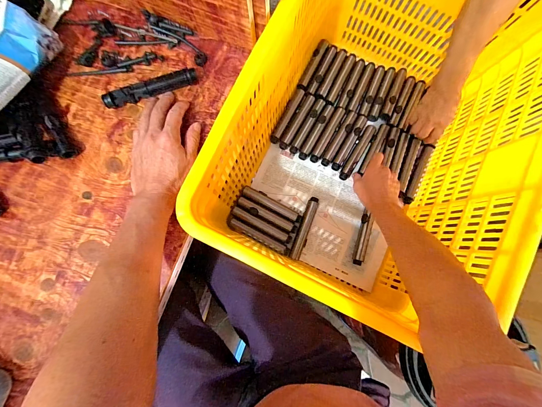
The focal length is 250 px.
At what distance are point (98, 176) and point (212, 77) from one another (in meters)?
0.238

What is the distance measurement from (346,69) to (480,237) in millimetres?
478

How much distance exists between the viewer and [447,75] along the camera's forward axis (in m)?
0.484

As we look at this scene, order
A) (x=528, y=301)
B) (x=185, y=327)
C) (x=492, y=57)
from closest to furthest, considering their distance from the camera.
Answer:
(x=185, y=327) < (x=492, y=57) < (x=528, y=301)

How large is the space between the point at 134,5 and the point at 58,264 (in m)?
0.418

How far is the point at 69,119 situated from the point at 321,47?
570mm

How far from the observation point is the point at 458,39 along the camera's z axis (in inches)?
17.25

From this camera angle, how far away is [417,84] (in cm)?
63.9

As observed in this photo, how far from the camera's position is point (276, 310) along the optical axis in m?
0.502

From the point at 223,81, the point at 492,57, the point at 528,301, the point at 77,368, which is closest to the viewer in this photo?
the point at 77,368

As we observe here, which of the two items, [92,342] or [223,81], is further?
[223,81]

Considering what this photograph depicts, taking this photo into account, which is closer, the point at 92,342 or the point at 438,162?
the point at 92,342

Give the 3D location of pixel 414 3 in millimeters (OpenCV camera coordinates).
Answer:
(283, -395, 500)

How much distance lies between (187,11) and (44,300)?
0.470m

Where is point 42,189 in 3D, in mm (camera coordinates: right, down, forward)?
(-348, -22, 385)

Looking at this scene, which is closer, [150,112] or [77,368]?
[77,368]

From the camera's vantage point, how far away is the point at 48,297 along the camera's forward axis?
1.198 ft

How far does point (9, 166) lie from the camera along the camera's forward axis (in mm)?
378

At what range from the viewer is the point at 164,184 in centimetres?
35.1

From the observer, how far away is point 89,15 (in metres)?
0.407

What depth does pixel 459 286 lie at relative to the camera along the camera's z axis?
290 millimetres

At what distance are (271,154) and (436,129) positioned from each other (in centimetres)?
37.6

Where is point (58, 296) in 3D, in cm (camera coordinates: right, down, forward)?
(-30.8, 13.5, 36.6)
